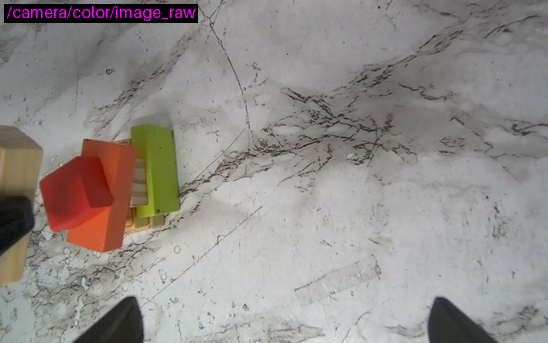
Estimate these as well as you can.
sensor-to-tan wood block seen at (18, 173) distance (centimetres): 12.4
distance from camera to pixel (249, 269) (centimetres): 21.4
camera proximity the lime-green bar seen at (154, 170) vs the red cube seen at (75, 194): red cube
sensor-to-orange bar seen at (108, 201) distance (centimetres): 17.5
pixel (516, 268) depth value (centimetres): 16.5
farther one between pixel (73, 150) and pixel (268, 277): pixel (73, 150)
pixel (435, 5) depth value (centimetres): 17.7
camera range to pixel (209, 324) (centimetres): 22.3
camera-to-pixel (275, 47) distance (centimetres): 21.0
